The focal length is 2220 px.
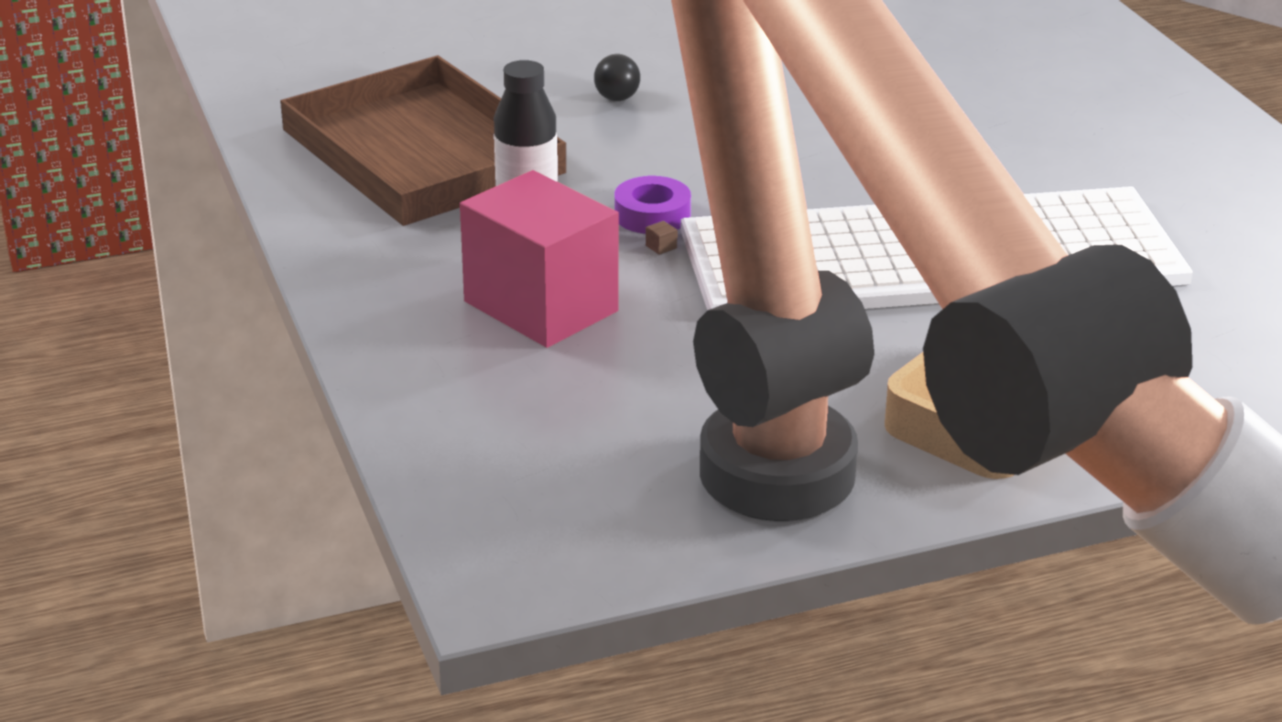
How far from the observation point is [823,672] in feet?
8.749

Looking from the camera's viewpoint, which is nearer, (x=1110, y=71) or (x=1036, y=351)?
(x=1036, y=351)

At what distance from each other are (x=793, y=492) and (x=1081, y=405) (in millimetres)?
487

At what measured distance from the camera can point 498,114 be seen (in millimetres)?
1644

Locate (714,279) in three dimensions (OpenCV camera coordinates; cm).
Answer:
(5.3, -5.9, 160.7)

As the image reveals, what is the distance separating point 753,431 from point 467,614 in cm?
21.4

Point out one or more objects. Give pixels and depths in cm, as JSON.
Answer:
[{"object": "ball", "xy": [616, 77], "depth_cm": 185.2}]

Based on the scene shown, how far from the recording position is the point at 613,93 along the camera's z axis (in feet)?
6.100

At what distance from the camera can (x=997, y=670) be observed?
2673mm

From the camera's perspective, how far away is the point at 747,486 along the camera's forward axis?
137.5cm

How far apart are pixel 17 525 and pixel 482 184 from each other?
4.623 feet

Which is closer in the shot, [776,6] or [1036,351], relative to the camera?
[1036,351]

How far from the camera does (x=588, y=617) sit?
130.9 cm

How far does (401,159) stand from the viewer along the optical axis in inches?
70.15

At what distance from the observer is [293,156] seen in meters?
1.793

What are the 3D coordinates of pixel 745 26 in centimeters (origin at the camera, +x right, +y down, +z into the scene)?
(6.1, -19.4, 128.7)

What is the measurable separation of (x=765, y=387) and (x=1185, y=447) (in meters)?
0.436

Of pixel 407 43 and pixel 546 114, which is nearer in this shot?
pixel 546 114
